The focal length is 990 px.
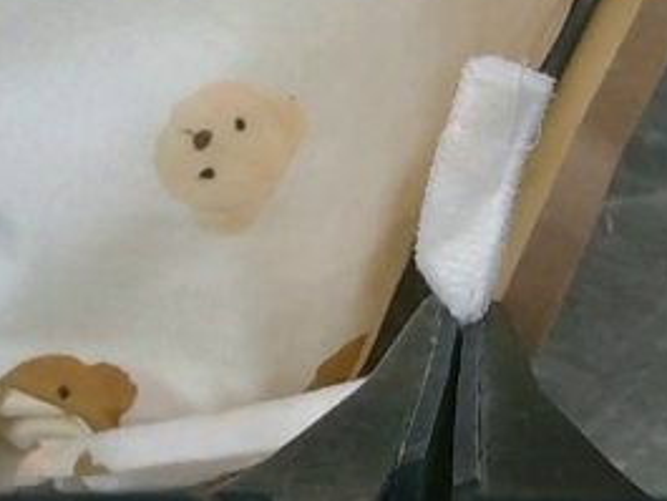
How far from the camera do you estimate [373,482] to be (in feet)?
0.270

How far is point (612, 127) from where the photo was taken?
0.164 m

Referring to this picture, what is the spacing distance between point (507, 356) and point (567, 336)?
0.306m

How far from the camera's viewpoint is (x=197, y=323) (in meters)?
0.268

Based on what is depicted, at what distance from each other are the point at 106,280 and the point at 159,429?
0.131 feet

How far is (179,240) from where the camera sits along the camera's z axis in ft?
0.861

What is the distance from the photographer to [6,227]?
261 mm

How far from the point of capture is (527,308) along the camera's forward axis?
0.154m

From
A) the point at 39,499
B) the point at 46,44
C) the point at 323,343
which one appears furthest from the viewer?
the point at 323,343

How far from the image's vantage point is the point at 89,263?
262 mm

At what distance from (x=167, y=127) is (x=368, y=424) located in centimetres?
17.4

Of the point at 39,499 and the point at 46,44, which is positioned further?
the point at 46,44

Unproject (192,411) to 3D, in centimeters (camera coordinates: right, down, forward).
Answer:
(-3.6, 4.2, 27.1)

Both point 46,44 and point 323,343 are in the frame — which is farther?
point 323,343

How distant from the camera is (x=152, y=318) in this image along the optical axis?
267 millimetres

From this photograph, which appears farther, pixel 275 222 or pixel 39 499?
pixel 275 222

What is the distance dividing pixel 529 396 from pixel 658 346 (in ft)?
1.078

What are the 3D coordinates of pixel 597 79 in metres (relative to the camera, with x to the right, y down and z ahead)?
(0.047, -0.030, 0.170)

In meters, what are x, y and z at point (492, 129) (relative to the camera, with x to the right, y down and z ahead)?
(0.020, -0.015, 0.121)

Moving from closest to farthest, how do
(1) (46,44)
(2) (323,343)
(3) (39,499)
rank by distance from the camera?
(3) (39,499), (1) (46,44), (2) (323,343)

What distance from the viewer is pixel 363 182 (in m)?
0.274

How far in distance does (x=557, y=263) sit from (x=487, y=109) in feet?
0.147

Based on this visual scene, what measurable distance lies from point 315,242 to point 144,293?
4.5 centimetres
